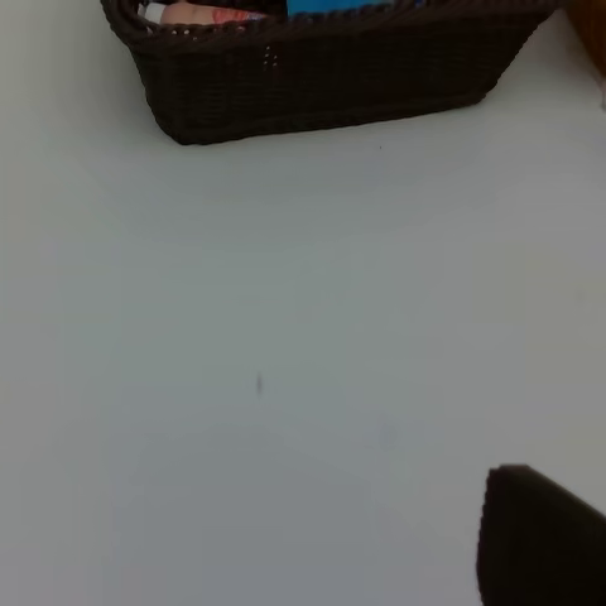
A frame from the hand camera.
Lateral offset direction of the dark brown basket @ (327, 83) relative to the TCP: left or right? right
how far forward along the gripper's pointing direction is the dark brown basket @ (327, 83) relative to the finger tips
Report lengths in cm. 28.2 cm
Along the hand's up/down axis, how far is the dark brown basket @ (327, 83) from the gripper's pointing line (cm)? 3.0 cm up
